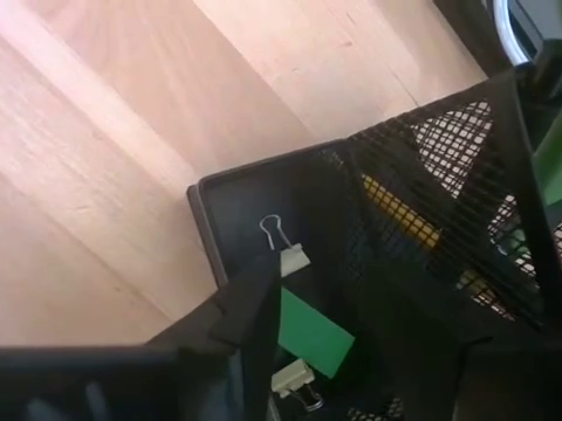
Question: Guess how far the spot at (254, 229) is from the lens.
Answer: 148mm.

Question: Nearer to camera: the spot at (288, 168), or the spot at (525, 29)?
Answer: The spot at (288, 168) is closer to the camera.

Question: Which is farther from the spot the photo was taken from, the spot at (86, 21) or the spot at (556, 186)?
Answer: It would be the spot at (86, 21).

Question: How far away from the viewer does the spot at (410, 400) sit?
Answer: It's about 80mm away.

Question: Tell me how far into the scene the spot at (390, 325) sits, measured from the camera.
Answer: Roughly 89mm from the viewpoint.

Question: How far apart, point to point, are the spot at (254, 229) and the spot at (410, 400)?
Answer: 84mm

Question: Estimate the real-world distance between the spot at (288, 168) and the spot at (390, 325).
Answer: Around 80mm, point to point.

